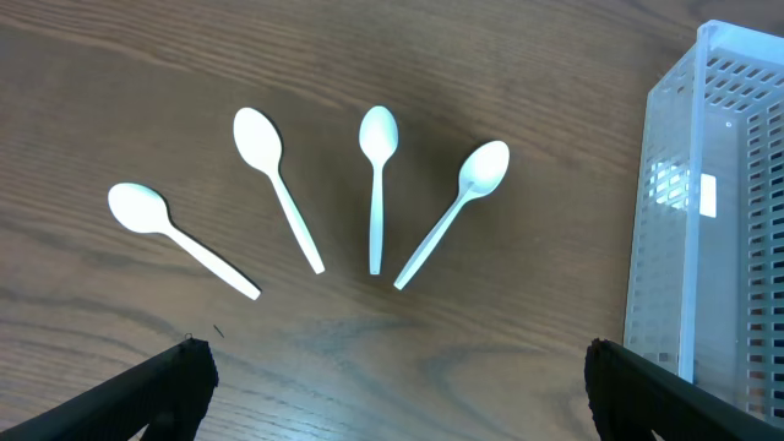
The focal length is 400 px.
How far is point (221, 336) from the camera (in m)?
0.327
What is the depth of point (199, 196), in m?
0.358
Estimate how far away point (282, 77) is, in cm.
39.8
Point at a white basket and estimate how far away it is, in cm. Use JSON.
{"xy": [706, 277], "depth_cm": 36.8}
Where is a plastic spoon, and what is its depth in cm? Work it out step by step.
Location: (257, 139)
Edge pixels: (241, 109), (322, 271)
Apparent size = sqrt((322 - 241)^2 + (271 - 109)^2) = 181 px
True size: about 16.9 cm
Depth = focal length * true size / apparent size = 400 * 16.9 / 181 = 37.3 cm
